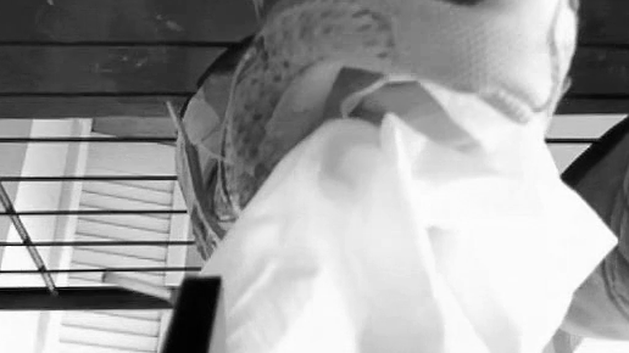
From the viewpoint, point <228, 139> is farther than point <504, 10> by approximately 6.1 cm.
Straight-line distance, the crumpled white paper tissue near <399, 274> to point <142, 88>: 41.3 cm.
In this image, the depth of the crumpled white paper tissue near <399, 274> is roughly 19.3 cm.
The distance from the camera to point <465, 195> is 20.1 cm.
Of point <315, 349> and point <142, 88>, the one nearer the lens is point <315, 349>.
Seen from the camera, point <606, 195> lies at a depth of 33.8 cm.
